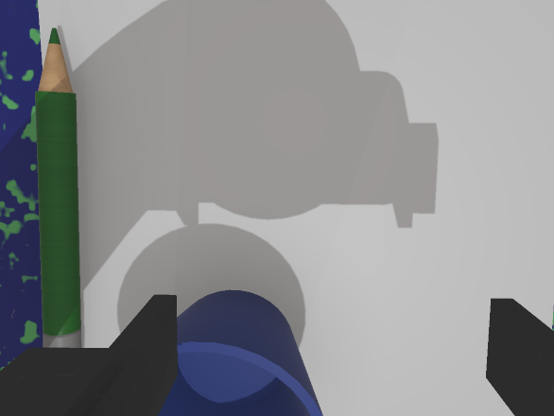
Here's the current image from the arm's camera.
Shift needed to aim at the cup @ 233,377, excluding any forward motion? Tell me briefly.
38 millimetres to the left and 56 millimetres down, roughly.
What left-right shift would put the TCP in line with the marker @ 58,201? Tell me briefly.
Roughly 104 millimetres to the left.
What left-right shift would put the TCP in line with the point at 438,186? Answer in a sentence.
I'd say 51 millimetres to the right.
